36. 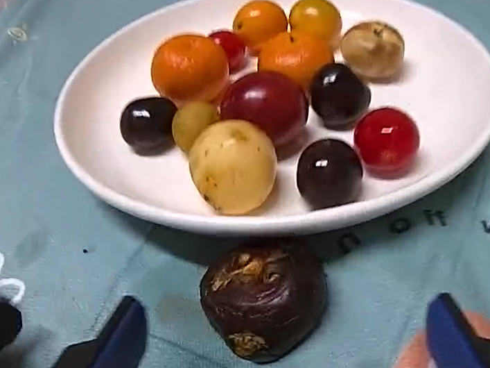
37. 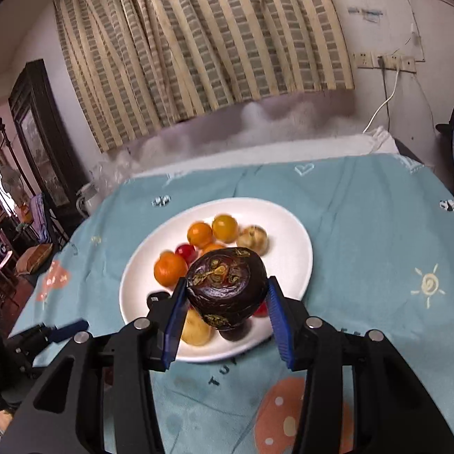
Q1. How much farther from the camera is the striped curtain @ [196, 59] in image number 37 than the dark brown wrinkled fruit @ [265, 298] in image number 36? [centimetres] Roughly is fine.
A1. 54 centimeters

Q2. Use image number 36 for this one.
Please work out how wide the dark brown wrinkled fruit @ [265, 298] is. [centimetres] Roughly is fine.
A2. 4 centimeters

